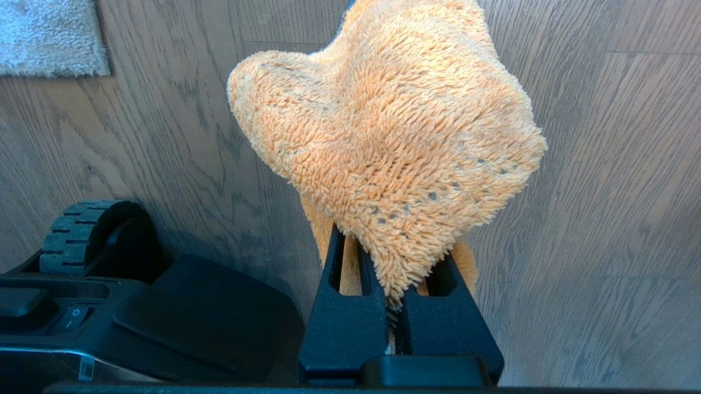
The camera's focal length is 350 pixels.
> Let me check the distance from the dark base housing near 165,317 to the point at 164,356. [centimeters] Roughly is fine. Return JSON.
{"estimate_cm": 4}
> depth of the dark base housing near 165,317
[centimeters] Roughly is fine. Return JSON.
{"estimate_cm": 35}
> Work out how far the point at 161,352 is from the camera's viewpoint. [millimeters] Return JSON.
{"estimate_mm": 318}
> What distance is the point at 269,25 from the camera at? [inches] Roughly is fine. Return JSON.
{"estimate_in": 13}
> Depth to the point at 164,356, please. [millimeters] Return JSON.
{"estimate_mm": 316}
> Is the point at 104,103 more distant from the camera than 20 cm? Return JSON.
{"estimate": true}
